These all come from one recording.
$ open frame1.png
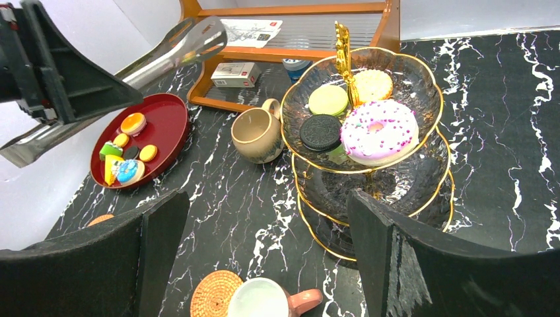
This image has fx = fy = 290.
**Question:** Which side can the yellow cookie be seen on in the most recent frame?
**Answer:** left

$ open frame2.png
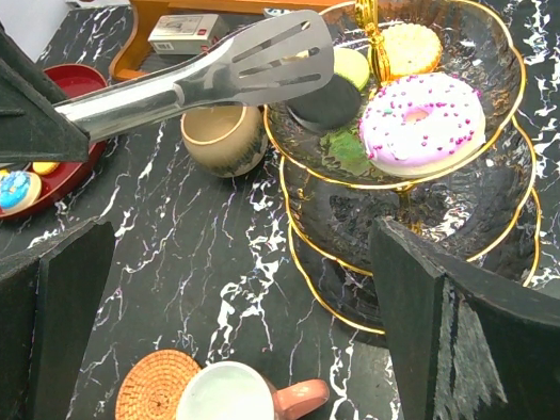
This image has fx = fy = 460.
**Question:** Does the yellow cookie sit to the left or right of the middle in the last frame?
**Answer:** right

